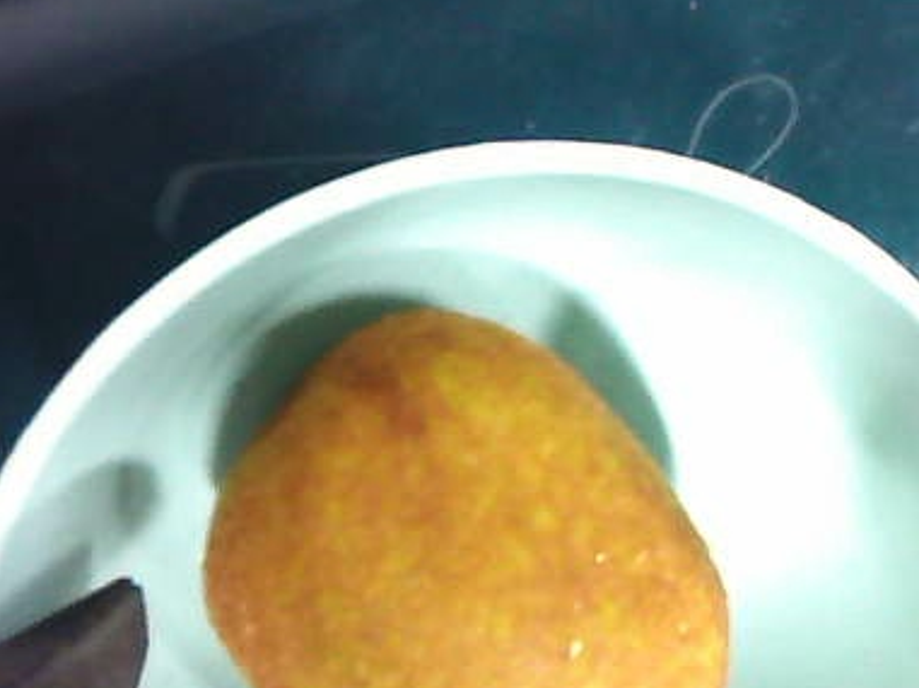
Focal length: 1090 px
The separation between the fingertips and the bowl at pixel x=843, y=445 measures 5.5 centimetres.
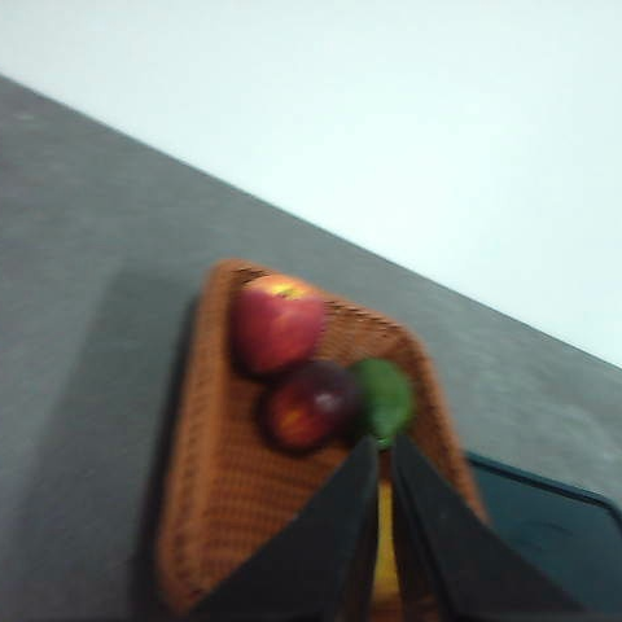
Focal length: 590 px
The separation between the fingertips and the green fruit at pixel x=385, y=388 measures 30.5 centimetres.
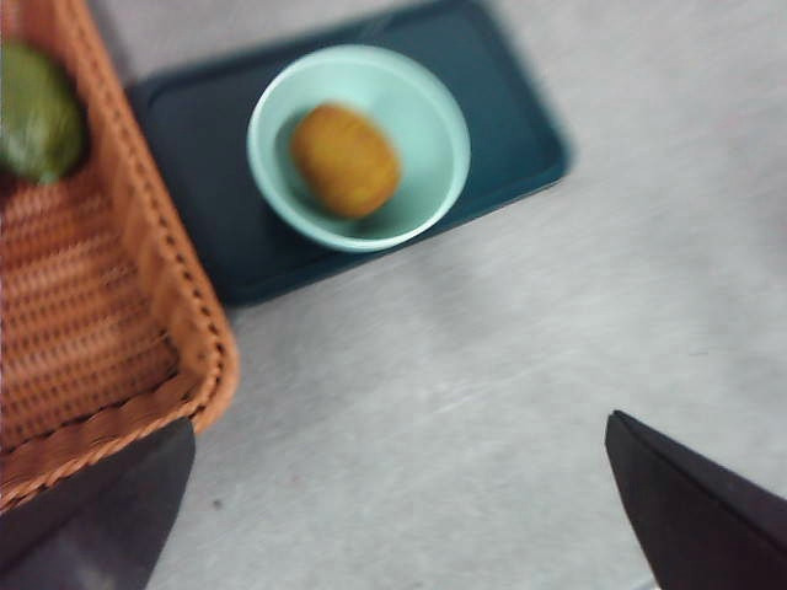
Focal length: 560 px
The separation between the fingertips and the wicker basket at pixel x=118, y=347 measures 24.8 centimetres.
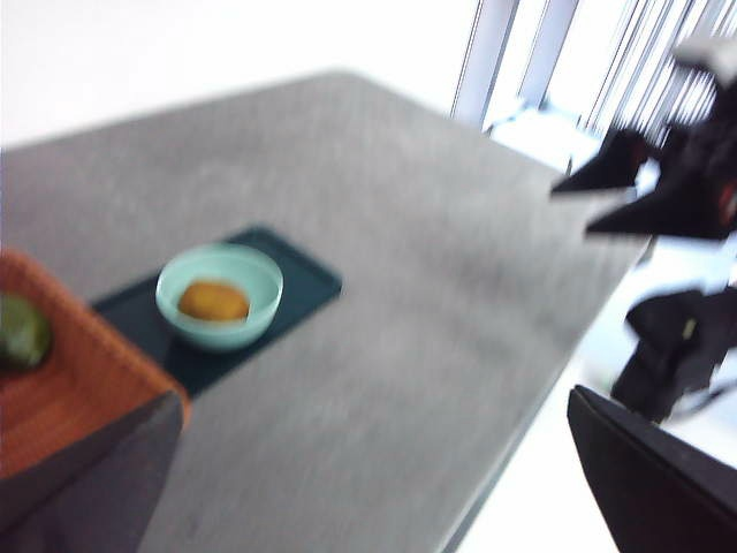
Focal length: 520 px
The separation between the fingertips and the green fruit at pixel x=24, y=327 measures 44.0 centimetres.
